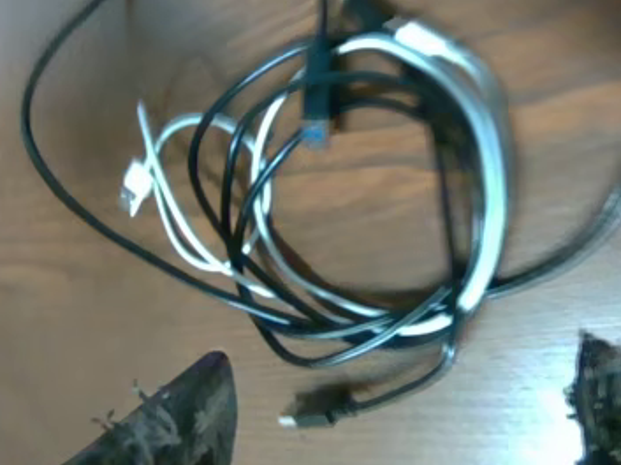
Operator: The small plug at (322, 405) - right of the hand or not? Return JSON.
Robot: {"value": false}
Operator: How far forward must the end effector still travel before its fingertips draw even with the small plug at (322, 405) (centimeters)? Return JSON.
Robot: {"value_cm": 12.1}
